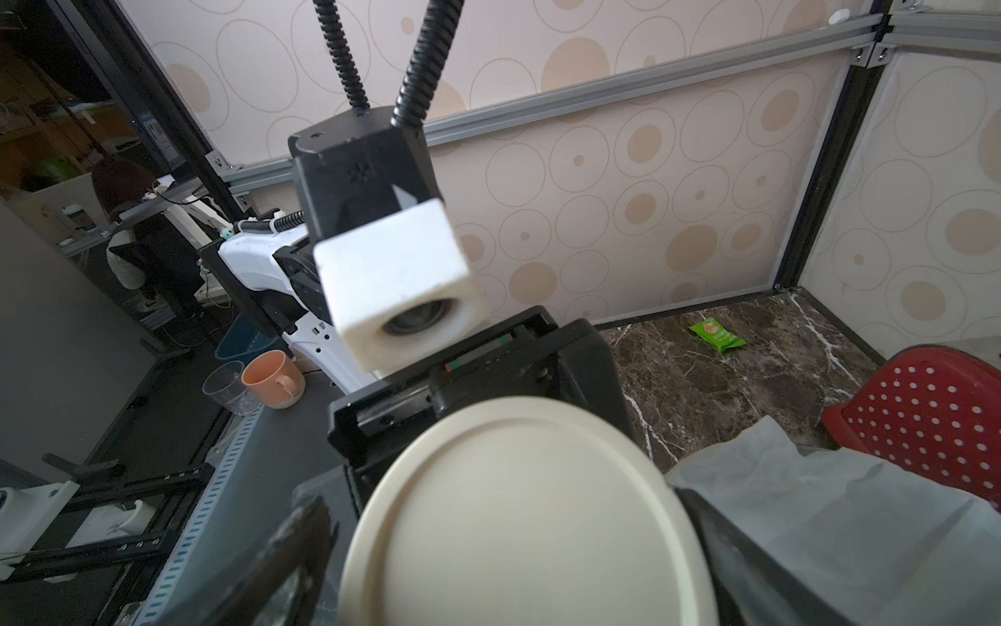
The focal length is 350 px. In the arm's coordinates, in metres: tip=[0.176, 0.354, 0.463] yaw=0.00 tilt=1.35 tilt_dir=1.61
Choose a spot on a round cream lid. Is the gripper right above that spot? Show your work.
Round cream lid: at (523, 520)
Where the gripper would land: (501, 510)
Error right in the image ≈ 0.008 m
Error up in the image ≈ -0.010 m
Image right, in the arm's axes = (cos(yaw), sin(yaw)) = (cos(0.00), sin(0.00)) = (1.000, 0.000)
Image up, in the arm's axes = (-sin(yaw), cos(yaw)) = (0.000, 1.000)
Move = error right × image right + error up × image up = 0.008 × (1.000, 0.000) + (-0.010) × (0.000, 1.000) = (0.008, -0.010) m
Target = tip + move = (0.176, 0.354) + (0.008, -0.010) = (0.184, 0.344) m
Distance to move = √(0.008² + (-0.010)²) = 0.013 m
Lined up (within 0.02 m)? 0.013 < 0.02, so yes
